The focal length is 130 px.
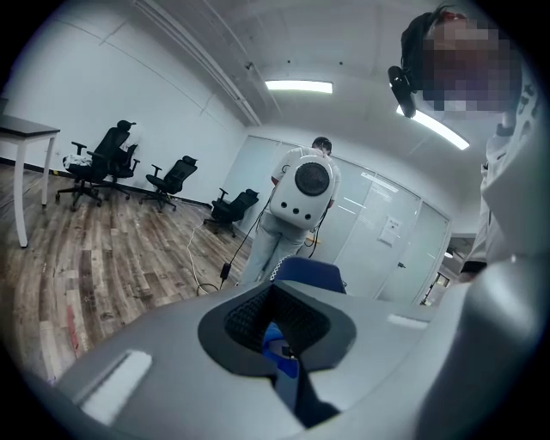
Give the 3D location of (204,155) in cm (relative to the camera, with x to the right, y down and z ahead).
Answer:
(-159.3, -151.4, 276.4)

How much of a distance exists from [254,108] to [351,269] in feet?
15.369

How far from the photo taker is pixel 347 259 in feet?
7.120

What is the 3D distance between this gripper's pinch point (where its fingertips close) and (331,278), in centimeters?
38.1

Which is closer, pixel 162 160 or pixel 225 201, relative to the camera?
pixel 162 160

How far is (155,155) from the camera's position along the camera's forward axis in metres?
1.878

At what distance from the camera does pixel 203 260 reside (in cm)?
135.7

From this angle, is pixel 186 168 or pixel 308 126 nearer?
pixel 186 168

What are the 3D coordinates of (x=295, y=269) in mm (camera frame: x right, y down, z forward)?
(63, 136, 322)

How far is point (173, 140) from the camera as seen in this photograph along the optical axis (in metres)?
2.027

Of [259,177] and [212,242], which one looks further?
[259,177]

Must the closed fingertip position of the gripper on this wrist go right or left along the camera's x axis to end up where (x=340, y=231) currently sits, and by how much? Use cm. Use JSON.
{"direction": "right", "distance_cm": 131.3}

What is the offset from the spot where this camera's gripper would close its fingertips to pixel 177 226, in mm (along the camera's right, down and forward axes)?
(-1423, 81, 1607)

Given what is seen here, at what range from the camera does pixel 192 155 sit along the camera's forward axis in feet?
8.243

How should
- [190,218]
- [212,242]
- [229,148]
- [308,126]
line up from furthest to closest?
[229,148] → [308,126] → [190,218] → [212,242]

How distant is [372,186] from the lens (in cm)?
210.0

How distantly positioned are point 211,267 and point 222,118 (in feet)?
11.189

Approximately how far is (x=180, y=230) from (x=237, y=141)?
2.883m

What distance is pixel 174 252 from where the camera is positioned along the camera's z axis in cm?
120.2

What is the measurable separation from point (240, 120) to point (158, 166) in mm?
2481

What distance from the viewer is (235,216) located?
252.7cm

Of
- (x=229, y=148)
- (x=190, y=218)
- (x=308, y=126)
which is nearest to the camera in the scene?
(x=190, y=218)

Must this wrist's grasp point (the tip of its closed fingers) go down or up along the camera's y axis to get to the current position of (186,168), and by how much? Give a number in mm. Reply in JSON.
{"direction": "up", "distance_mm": 1049}

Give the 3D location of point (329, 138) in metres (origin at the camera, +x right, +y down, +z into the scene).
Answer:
(1.312, -1.768, 2.498)

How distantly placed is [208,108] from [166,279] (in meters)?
3.411

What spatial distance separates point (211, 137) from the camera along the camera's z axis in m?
2.708

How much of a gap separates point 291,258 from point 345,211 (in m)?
2.388
